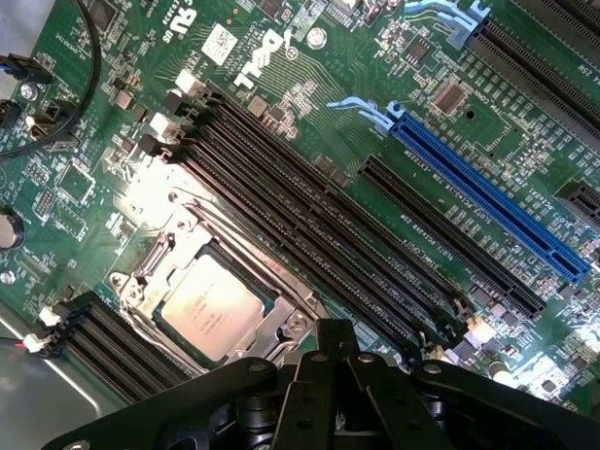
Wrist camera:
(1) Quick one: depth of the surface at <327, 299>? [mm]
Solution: 172
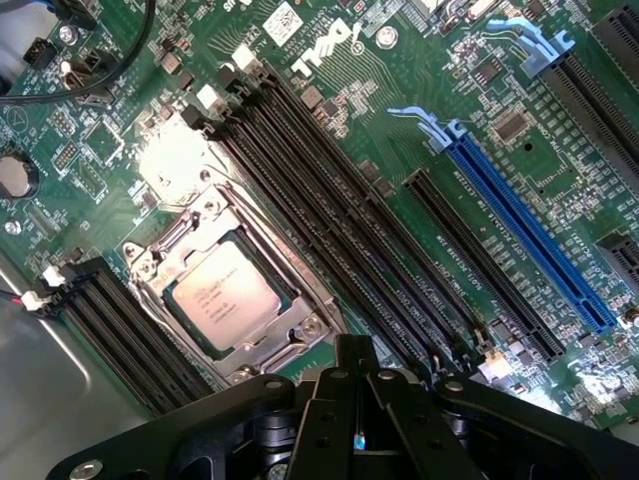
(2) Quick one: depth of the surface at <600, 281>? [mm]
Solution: 149
